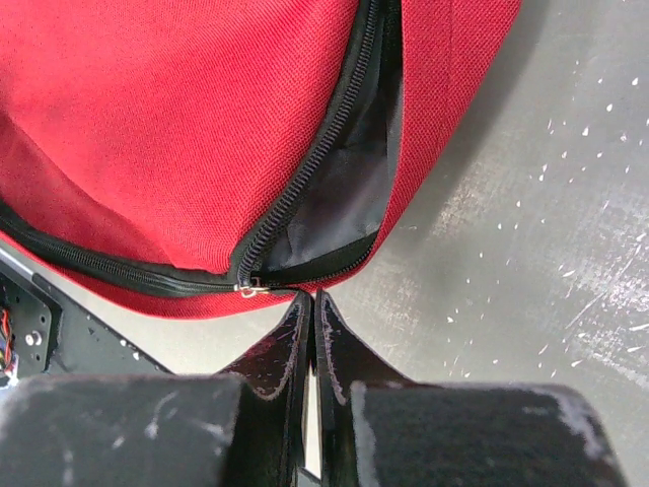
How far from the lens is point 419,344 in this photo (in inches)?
8.20

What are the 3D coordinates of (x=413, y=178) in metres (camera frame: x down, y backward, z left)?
(-0.025, -0.144, -0.032)

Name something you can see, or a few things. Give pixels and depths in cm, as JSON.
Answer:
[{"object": "slider", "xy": [248, 288], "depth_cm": 16.2}]

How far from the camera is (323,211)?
0.598 ft

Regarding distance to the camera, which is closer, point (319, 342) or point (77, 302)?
point (319, 342)

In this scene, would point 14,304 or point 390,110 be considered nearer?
point 390,110

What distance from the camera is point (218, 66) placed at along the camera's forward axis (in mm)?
156

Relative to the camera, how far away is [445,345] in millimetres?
202

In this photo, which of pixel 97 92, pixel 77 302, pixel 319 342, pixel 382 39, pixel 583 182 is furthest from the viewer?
pixel 77 302

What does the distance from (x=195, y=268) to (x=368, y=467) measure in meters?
0.165

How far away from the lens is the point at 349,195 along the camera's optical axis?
18.0 cm

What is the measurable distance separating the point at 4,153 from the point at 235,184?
0.200 meters

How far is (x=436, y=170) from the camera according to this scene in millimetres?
194

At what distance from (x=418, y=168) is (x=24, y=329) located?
395 mm

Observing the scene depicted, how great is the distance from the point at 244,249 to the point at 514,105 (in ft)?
0.438

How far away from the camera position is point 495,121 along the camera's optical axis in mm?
179

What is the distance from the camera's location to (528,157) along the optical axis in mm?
175

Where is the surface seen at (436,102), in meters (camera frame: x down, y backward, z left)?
(-0.049, -0.134, -0.038)
